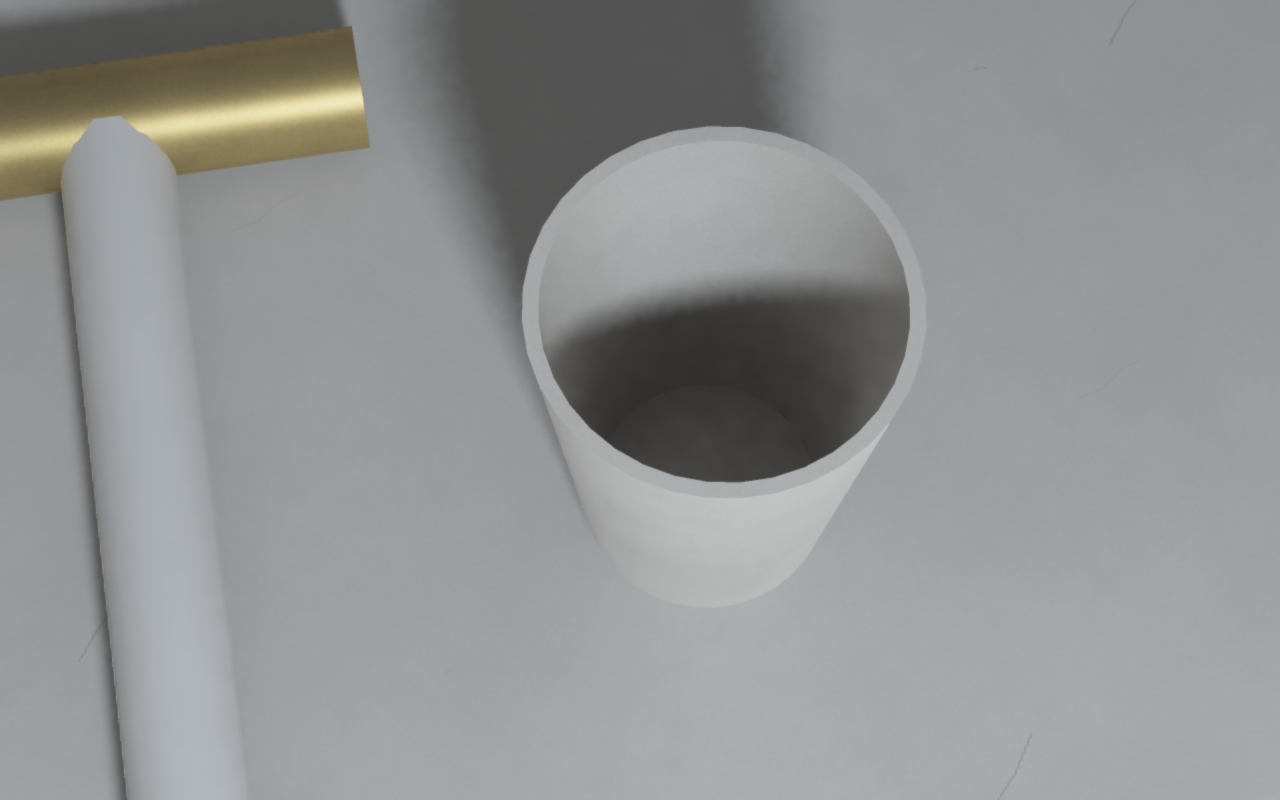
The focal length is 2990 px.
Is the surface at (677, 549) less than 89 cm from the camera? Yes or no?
yes
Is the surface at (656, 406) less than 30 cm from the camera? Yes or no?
no
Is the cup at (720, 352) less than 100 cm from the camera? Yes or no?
yes
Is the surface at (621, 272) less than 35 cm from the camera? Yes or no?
no
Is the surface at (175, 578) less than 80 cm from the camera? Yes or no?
yes
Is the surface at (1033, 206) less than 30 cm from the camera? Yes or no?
no
